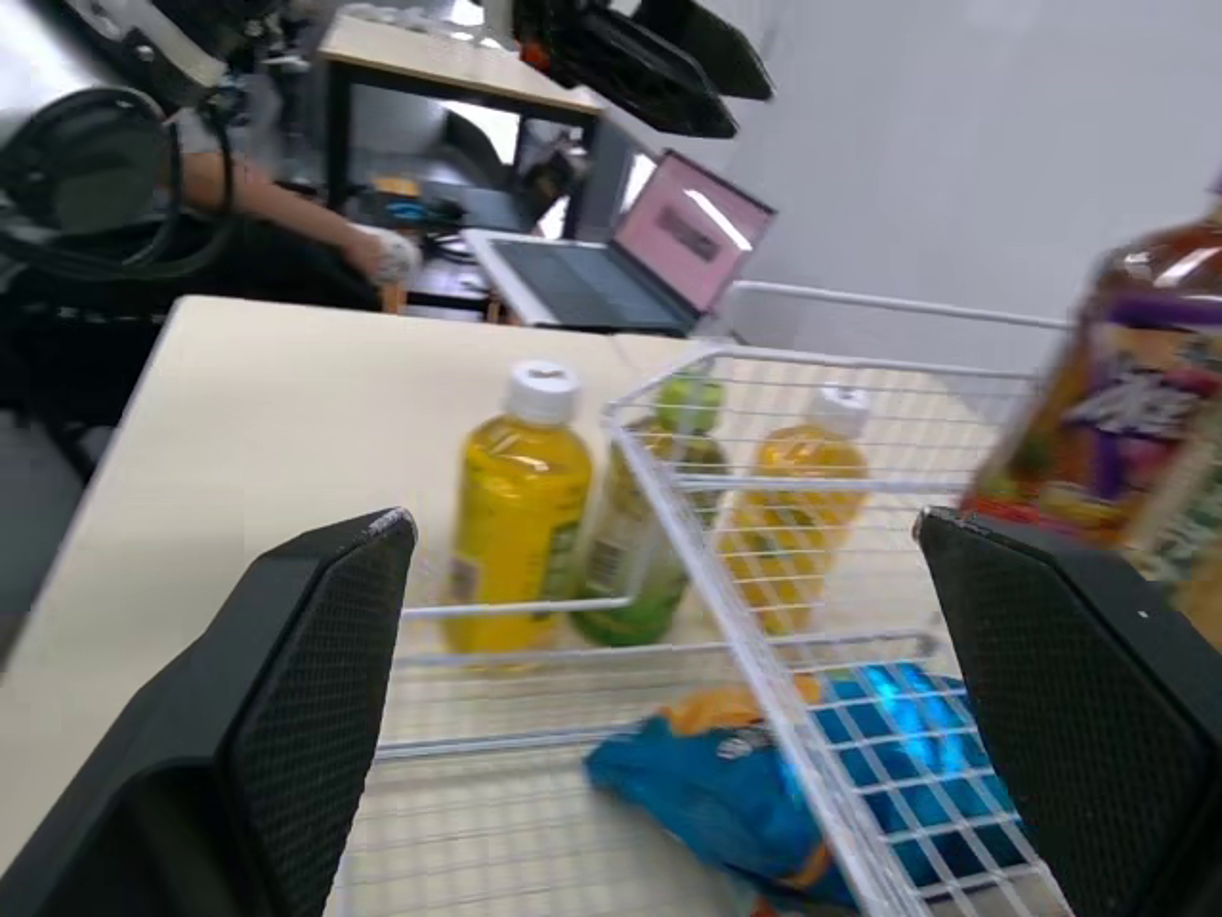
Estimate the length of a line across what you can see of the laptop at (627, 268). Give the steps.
True size ~ 35.5 cm
Edge pixels: (550, 309), (757, 202)
Apparent size = sqrt((757 - 550)**2 + (309 - 202)**2) = 233 px
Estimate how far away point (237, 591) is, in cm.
7.0
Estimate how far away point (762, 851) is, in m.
0.277
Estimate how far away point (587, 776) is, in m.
0.364
